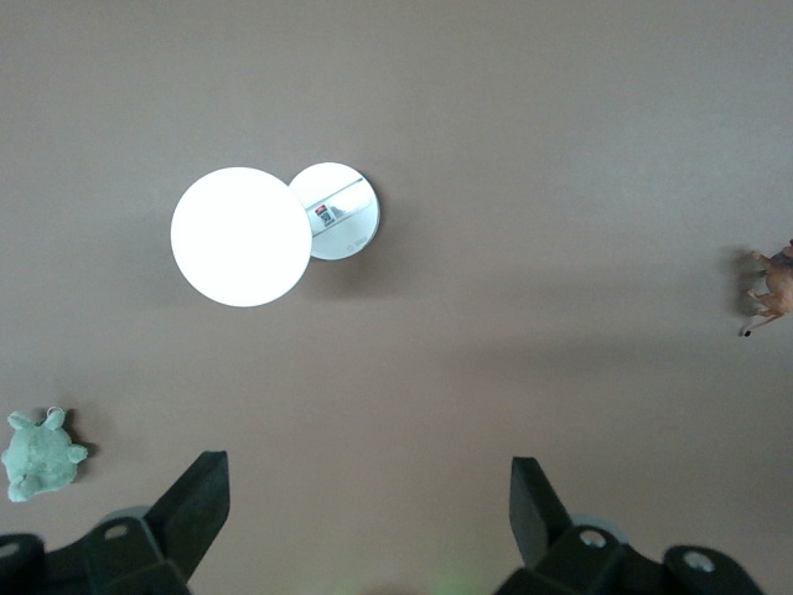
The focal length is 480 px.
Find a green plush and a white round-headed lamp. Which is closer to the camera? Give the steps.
Green plush: at (37, 455), depth ≈ 63.0 cm
White round-headed lamp: at (238, 237), depth ≈ 40.6 cm
Comparison: 40.6 < 63.0
Closer: white round-headed lamp
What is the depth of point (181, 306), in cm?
64.4
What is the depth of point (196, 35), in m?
0.59
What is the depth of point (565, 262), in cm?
62.4
